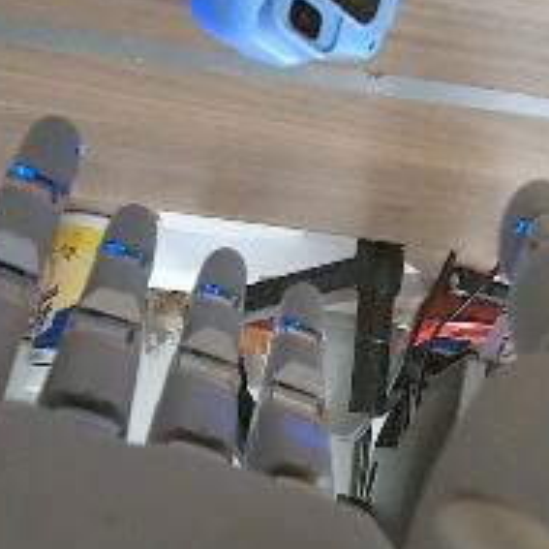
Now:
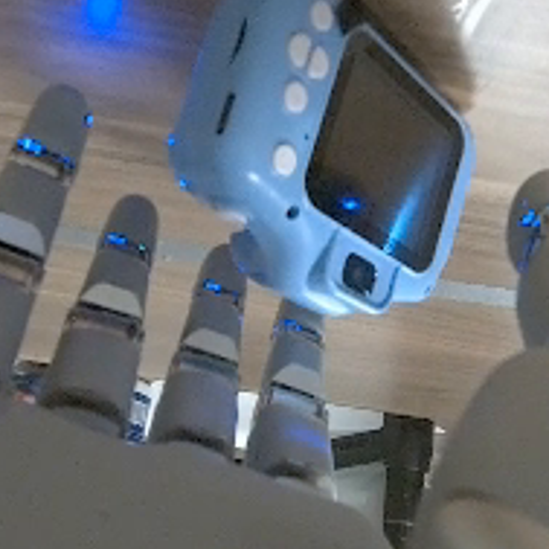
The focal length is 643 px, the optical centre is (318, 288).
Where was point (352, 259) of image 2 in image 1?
[299, 3]
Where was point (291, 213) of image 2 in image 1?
out of view
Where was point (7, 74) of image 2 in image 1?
out of view
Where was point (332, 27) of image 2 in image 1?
out of view
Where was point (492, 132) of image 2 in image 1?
out of view
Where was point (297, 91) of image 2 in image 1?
out of view
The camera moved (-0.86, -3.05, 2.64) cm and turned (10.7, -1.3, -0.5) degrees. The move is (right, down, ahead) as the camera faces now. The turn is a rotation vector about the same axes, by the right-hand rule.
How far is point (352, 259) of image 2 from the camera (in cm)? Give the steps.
Same point in image 1: (299, 3)
Lens distortion: small, but non-square pixels can throw off triangulation
Depth ≈ 15.4 cm
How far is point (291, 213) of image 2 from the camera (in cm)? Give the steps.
Same point in image 1: out of view, so can't triangulate
Depth ≈ 14.0 cm
